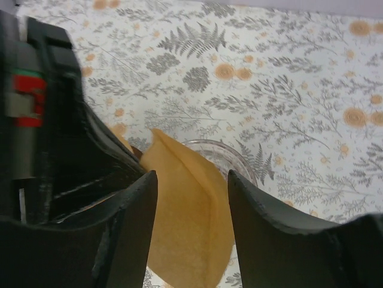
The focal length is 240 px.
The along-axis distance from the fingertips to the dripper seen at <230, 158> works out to 18.2 cm.
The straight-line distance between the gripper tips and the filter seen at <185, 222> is 6.4 cm.
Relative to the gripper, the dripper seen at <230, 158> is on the right.
